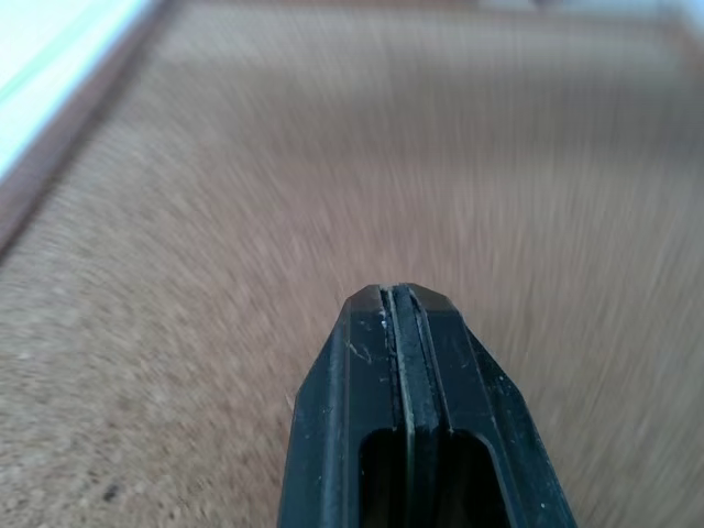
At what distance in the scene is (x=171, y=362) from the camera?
113 mm

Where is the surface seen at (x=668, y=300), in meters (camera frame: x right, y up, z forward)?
(0.102, -0.012, 0.138)

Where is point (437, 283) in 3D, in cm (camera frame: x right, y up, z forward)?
(2.6, -0.6, 13.5)

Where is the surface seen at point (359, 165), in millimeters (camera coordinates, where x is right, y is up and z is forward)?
(2, 39, 169)

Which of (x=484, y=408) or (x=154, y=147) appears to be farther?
(x=154, y=147)

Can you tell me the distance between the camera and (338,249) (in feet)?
0.46

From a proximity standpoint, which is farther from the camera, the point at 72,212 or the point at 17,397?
the point at 72,212

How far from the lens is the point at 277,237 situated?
0.467 feet

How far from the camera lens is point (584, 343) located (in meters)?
0.12

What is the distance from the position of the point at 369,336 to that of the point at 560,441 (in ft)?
0.23

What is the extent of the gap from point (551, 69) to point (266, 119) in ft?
0.52

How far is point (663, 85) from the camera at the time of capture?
23.0cm

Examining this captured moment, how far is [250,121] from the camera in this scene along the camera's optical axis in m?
0.18

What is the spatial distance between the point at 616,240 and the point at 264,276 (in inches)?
4.85

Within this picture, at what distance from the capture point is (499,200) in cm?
16.1

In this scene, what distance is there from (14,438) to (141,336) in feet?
0.11

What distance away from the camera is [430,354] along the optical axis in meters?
0.07

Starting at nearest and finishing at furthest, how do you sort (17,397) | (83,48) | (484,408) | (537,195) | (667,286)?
(484,408), (17,397), (667,286), (537,195), (83,48)

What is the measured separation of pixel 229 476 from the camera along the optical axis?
0.318ft

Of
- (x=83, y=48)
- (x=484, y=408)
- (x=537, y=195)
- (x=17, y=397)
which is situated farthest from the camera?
(x=83, y=48)

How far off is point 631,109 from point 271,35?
0.19 m

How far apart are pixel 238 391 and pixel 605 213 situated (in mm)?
144

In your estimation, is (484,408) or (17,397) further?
(17,397)
